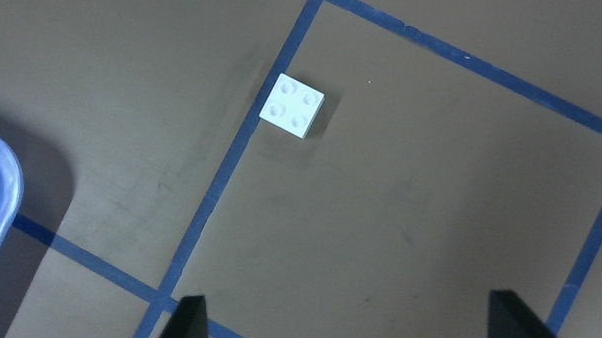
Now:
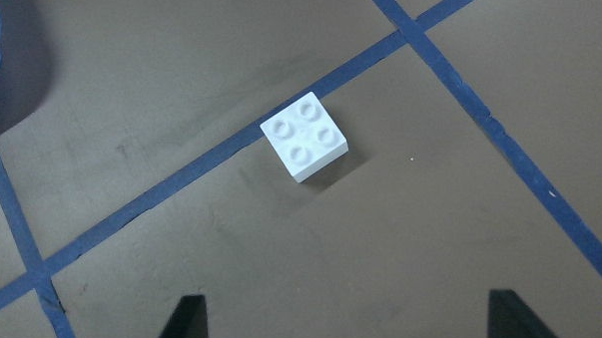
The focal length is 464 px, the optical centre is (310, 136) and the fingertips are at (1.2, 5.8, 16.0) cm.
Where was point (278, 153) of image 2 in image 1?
[281, 127]
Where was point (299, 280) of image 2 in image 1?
[339, 199]
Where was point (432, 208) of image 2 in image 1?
[399, 107]
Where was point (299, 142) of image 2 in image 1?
[293, 112]
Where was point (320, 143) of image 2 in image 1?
[308, 105]
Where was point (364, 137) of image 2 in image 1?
[331, 84]
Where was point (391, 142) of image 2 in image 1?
[350, 77]
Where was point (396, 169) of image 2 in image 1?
[363, 94]
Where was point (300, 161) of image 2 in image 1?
[301, 125]
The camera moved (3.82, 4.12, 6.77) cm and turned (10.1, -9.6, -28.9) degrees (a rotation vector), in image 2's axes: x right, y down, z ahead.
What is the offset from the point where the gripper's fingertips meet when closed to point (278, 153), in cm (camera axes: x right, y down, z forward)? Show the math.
Match in image 1: (281, 127)
Lens distortion: small
Without the rotation = (281, 127) rotated by (-10.1, 9.6, 28.9) degrees = (344, 213)
Disparity in x = 344 − 278 = 66 px
Pixels from centre = 344 − 310 = 34 px
Depth = (focal length × move right − pixels from centre × move ahead) ÷ disparity = (464 × 3.82 − 34 × 6.77) ÷ 66 = (1772.48 − 230.18) ÷ 66 = 1542.3 ÷ 66 = 23.4 cm
Right of the camera = (x − centre x) × depth ÷ focal length = (278 − 310) × 23.4 ÷ 464 = -1.6 cm
Down from the camera = (y − centre y) × depth ÷ focal length = (153 − 136) × 23.4 ÷ 464 = 0.9 cm
From the fingertips = (right, down, depth) − fingertips = (-1.6, 0.9, 23.4) − (1.2, 5.8, 16.0) = (-2.8, -4.9, 7.4) cm
Would the fingertips close on that exact spot? no
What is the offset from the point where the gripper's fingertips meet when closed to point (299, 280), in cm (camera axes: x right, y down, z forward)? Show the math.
Match in image 1: (339, 199)
Lens distortion: small
Without the rotation = (339, 199) rotated by (-10.1, 9.6, 28.9) degrees = (361, 311)
Disparity in x = 361 − 299 = 62 px
Pixels from centre = 361 − 310 = 51 px
Depth = (focal length × move right − pixels from centre × move ahead) ÷ disparity = (464 × 3.82 − 51 × 6.77) ÷ 62 = (1772.48 − 345.27) ÷ 62 = 1427.21 ÷ 62 = 23.0 cm
Right of the camera = (x − centre x) × depth ÷ focal length = (299 − 310) × 23.0 ÷ 464 = -0.5 cm
Down from the camera = (y − centre y) × depth ÷ focal length = (280 − 136) × 23.0 ÷ 464 = 7.1 cm
From the fingertips = (right, down, depth) − fingertips = (-0.5, 7.1, 23.0) − (1.2, 5.8, 16.0) = (-1.7, 1.3, 7.0) cm
Would the fingertips close on that exact spot? no
